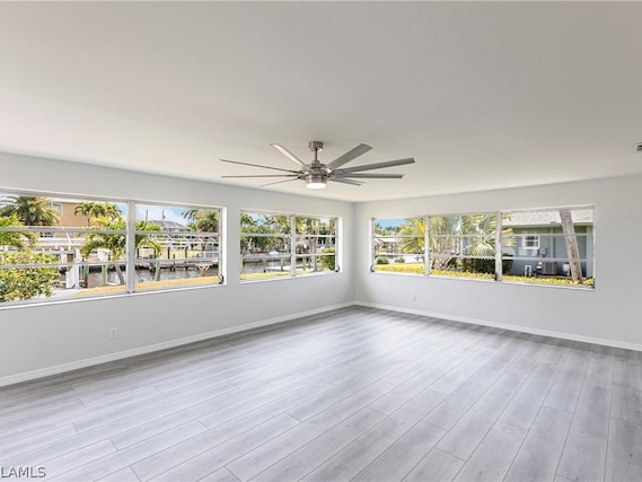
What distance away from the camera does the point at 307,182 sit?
315cm

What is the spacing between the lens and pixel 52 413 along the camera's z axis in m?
2.93

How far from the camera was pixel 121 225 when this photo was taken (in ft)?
14.7

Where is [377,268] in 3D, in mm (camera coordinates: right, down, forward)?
(1310, 625, 7601)

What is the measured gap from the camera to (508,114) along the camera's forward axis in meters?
2.39

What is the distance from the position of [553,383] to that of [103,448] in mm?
4232

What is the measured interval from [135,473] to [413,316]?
5.32 m

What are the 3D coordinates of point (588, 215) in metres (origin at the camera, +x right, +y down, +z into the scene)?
(4.11, -0.40, 5.00)

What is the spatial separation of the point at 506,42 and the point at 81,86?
2.38 meters

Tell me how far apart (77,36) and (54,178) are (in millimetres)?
3011

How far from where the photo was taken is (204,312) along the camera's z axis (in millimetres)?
5135

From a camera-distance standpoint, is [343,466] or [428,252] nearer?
[343,466]

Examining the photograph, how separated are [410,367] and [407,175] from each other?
97.9 inches

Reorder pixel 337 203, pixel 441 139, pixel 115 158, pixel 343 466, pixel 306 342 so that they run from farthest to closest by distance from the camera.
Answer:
1. pixel 337 203
2. pixel 306 342
3. pixel 115 158
4. pixel 441 139
5. pixel 343 466

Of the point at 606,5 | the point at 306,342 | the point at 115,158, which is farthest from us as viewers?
the point at 306,342

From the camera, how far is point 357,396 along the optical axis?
323 cm

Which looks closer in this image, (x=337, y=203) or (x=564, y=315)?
(x=564, y=315)

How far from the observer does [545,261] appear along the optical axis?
211 inches

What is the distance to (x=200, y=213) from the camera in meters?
5.29

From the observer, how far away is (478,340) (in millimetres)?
4997

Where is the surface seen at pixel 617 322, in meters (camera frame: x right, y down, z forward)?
(4.24, 1.16, 4.65)

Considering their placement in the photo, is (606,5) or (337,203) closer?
(606,5)

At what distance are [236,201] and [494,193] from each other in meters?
4.50
